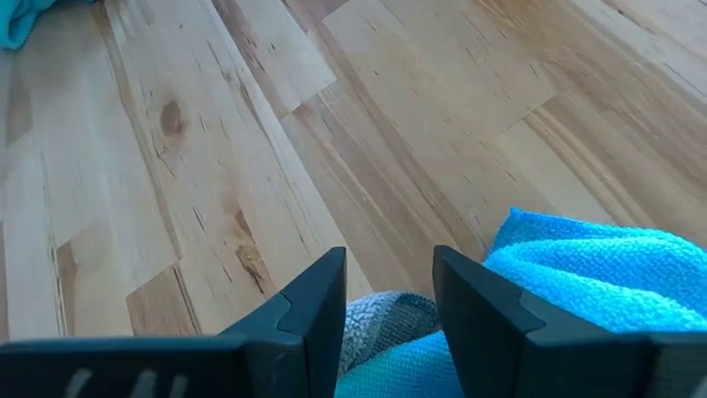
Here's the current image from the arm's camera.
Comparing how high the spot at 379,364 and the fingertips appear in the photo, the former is lower.
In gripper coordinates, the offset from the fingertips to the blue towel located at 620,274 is 3.0 in right, 0.4 in down and 0.3 in forward.
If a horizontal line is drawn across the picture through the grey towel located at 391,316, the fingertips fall above it.
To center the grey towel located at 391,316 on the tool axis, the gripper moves 0.1 in right and 1.4 in down.
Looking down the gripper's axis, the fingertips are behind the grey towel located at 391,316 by 0.8 in.
